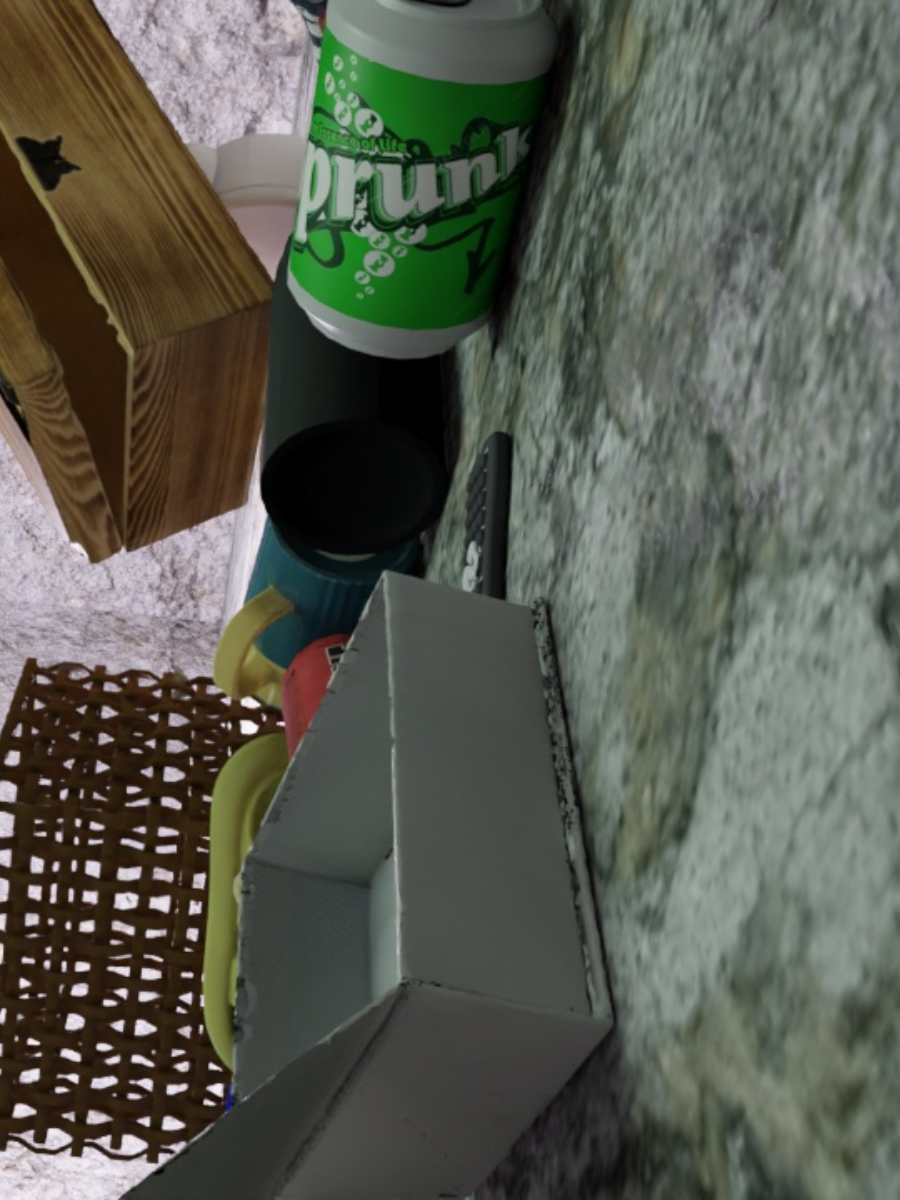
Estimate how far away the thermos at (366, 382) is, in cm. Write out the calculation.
Edges: (293, 241), (275, 528)
Actual size across the view ≈ 14.4 cm
Size in the image = √((293 - 275)² + (528 - 241)²) = 288 px
Focal length ≈ 1530 px
Depth = focal length × actual size / size in the image = 1530 × 14.4 / 288 = 76.5 cm
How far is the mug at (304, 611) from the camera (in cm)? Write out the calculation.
Edges: (218, 686), (419, 540)
Actual size across the view ≈ 12.7 cm
Size in the image = √((419 - 218)² + (686 - 540)²) = 248 px
Depth = focal length × actual size / size in the image = 1530 × 12.7 / 248 = 78.4 cm
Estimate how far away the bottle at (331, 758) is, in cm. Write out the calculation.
Edges: (362, 630), (362, 877)
Actual size across the view ≈ 10.9 cm
Size in the image = 877 - 630 = 247 px
Depth = focal length × actual size / size in the image = 1530 × 10.9 / 247 = 67.5 cm
